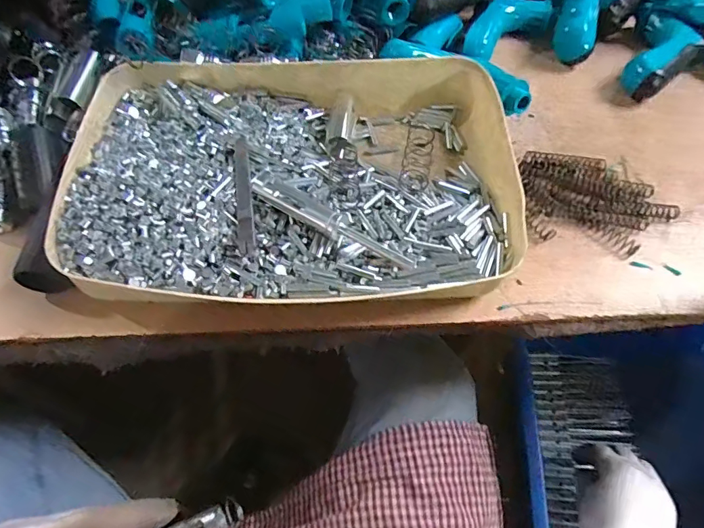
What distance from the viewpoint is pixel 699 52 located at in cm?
47.2

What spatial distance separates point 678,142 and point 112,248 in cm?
50.3

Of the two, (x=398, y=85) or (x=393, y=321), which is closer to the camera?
(x=393, y=321)

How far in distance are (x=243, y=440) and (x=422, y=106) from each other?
705 millimetres

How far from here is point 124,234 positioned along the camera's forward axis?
12.05 inches

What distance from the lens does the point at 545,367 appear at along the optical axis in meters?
0.590

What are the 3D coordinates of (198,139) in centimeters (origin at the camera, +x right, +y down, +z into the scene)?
(-13.2, -10.7, 38.7)

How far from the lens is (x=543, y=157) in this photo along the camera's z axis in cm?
40.2

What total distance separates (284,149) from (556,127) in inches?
10.47

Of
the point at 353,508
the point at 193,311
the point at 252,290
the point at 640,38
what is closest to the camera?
the point at 252,290

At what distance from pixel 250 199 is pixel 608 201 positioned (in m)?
0.299

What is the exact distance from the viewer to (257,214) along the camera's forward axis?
326mm

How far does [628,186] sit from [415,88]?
0.677 ft

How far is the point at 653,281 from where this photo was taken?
0.356 metres

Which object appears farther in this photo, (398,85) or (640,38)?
(640,38)

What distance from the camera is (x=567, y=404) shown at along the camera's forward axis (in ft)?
1.867

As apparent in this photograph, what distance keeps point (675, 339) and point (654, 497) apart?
11.54 inches

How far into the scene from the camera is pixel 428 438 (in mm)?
424

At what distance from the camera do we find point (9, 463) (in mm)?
418

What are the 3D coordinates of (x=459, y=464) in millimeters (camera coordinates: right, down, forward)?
(100, 187, 421)

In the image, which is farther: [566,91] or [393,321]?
[566,91]

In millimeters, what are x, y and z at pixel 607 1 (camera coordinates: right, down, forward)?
(276, -283, 488)

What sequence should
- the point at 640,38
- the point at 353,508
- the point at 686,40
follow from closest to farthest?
the point at 353,508, the point at 686,40, the point at 640,38
